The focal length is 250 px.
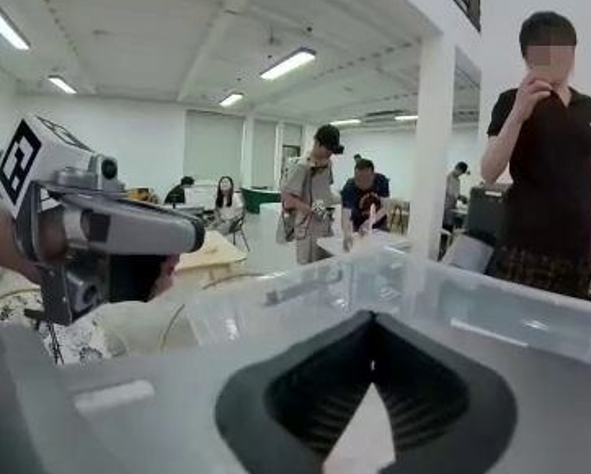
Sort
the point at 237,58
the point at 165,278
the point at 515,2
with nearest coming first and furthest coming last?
the point at 165,278, the point at 515,2, the point at 237,58

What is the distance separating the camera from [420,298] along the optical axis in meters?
0.48

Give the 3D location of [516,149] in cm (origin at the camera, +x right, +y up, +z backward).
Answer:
(65.2, 24.8, -50.9)

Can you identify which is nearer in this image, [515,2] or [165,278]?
[165,278]

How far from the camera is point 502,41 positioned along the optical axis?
145.6 centimetres

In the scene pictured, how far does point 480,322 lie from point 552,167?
20.21 inches

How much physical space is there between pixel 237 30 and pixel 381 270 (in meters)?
3.09

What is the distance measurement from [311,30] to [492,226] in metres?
2.70

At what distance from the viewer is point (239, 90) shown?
4497mm

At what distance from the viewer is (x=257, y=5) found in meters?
1.81

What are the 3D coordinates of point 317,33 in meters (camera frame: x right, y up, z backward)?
(0.108, 2.226, -2.197)

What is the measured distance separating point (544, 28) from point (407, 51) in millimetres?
2374

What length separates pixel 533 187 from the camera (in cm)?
48.8

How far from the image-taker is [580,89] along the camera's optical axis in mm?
967

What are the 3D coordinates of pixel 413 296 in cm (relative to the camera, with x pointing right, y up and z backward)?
(25.0, -13.9, -49.7)

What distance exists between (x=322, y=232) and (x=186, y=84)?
12.638 feet

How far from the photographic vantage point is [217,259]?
1839 mm

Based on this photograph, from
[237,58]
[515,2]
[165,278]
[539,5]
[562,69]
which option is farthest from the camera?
[237,58]

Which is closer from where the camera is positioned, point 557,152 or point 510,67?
point 557,152

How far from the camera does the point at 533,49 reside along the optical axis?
0.39 meters

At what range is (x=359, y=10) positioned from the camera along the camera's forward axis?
5.443 ft

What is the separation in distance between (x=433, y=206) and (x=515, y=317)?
1733 millimetres

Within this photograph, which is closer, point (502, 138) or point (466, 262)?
point (502, 138)
